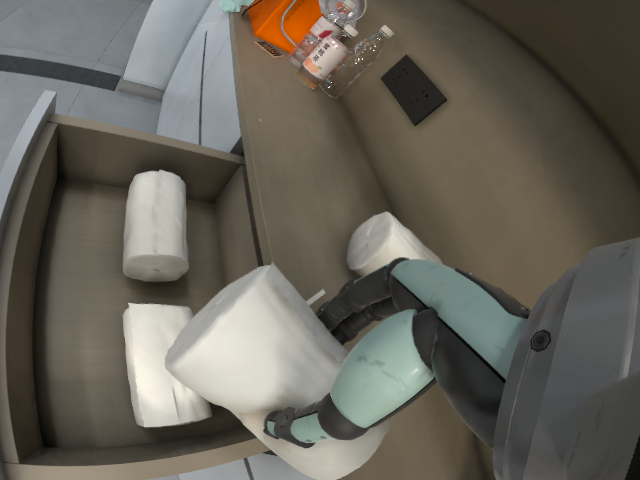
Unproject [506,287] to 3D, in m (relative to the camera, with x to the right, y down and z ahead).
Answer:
(0.283, 0.072, 0.373)

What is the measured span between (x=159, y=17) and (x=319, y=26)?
103.2cm

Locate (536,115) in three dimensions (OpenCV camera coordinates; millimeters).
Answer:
(348, -200, 344)

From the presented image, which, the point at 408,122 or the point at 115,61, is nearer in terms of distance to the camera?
the point at 408,122

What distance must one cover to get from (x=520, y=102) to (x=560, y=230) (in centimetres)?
22.1

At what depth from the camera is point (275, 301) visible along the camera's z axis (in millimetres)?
129

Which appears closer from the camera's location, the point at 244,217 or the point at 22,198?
the point at 22,198

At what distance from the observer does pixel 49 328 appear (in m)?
0.206

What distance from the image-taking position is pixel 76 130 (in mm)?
237

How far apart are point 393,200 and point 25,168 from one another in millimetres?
575

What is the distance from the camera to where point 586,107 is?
0.276 metres

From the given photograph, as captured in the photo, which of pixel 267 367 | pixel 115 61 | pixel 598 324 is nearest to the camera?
pixel 598 324

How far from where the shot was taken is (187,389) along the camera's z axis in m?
0.226

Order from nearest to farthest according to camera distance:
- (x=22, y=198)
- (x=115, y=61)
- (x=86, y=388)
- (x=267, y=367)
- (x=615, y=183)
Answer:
1. (x=267, y=367)
2. (x=22, y=198)
3. (x=86, y=388)
4. (x=615, y=183)
5. (x=115, y=61)

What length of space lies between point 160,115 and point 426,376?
5.157 ft

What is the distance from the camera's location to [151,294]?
0.314 meters

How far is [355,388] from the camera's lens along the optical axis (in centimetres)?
7.4

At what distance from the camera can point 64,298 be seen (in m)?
0.233

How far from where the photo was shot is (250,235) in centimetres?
34.4

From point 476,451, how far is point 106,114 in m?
1.820

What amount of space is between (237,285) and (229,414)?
0.247m

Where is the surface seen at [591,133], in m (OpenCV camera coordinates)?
(0.405, -0.159, 0.275)

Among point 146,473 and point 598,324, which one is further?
point 146,473
